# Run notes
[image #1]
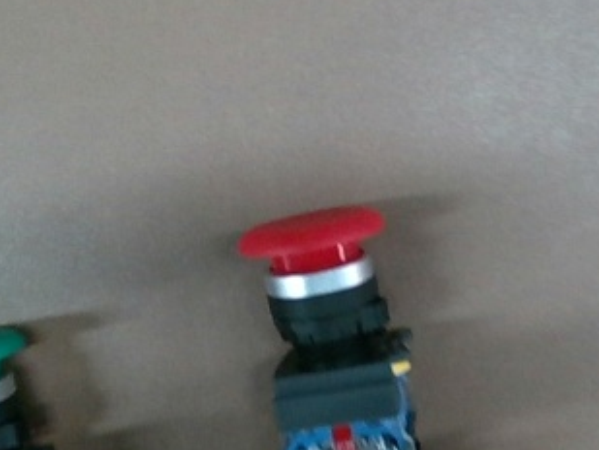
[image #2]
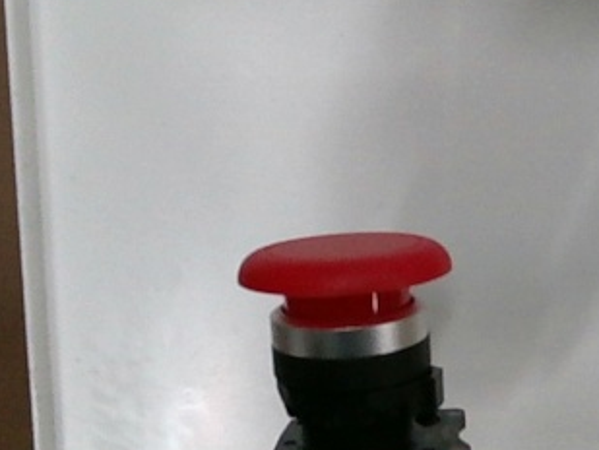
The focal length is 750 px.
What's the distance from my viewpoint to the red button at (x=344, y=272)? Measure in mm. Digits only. 133
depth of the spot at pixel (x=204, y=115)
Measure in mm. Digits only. 224
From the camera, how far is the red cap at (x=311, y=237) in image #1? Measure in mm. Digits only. 196
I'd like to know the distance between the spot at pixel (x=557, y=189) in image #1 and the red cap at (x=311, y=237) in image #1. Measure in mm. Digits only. 73
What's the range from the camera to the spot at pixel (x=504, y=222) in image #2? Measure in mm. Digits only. 215
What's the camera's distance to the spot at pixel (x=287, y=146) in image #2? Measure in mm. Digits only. 222
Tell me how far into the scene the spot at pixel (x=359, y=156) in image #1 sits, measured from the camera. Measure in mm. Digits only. 218
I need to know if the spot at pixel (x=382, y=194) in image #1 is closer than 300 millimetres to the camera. Yep.
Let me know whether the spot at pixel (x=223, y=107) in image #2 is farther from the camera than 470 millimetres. Nope.
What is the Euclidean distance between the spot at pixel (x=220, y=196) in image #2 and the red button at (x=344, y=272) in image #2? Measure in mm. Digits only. 101
